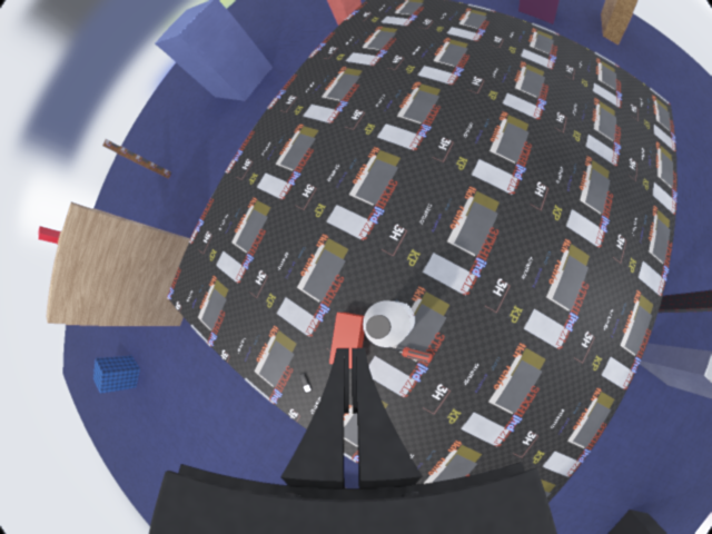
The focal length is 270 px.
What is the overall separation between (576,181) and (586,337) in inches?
13.23

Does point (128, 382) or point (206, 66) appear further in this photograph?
point (128, 382)

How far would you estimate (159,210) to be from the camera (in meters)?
2.036

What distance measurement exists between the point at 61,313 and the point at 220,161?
1.578 meters

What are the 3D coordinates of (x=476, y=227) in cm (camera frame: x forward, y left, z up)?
(50.2, -23.9, 7.8)

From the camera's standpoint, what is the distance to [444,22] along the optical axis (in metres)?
0.593

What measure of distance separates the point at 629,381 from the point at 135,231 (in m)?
2.027

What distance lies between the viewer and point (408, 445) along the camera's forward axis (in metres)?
0.474

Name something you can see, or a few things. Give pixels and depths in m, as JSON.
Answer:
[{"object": "screwdriver", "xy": [413, 354], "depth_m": 0.485}, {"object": "block", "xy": [347, 333], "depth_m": 0.503}, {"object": "bottle", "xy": [383, 325], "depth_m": 0.325}, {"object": "USB stick", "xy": [305, 382], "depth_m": 0.545}]

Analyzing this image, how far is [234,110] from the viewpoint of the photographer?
1947 mm

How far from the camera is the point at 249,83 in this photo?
1.845 m

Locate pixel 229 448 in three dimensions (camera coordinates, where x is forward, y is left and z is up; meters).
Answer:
(1.511, 0.904, -1.302)

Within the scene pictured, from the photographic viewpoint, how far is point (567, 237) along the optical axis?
0.444 meters

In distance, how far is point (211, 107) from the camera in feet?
6.775

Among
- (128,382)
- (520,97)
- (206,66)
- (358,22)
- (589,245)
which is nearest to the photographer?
(589,245)

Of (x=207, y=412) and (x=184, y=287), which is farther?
(x=207, y=412)

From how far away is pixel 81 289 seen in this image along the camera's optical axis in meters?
0.929

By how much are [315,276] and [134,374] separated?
2.531 m
